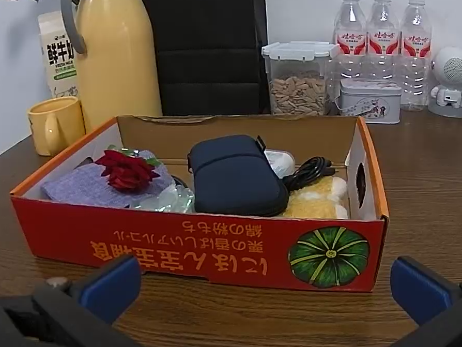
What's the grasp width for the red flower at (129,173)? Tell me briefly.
The red flower at (129,173): about 5.0 centimeters.
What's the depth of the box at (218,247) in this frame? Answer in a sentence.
Its depth is about 28.1 centimeters.
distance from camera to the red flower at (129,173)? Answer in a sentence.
It's about 33.0 centimeters away.
